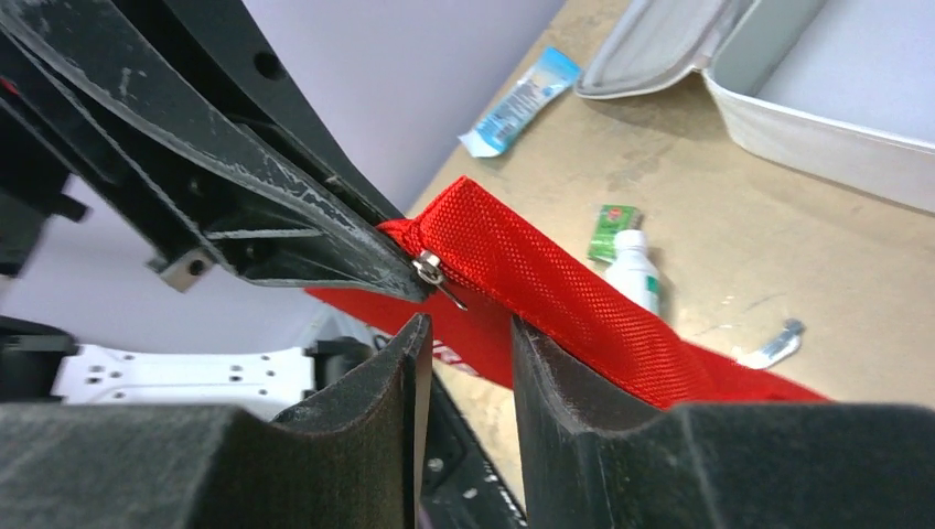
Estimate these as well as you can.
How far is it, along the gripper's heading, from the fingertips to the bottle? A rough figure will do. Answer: around 17cm
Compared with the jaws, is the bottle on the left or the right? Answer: right
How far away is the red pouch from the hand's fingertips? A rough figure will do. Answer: around 3cm
